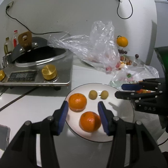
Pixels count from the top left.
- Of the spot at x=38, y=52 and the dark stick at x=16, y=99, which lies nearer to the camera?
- the dark stick at x=16, y=99
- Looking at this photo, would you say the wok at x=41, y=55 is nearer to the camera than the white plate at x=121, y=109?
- no
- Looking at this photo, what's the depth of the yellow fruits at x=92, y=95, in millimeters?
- ~219 mm
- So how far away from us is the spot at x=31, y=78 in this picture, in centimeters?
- ~19.2 cm
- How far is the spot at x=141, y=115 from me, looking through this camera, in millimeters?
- ~183 mm
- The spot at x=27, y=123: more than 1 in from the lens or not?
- yes
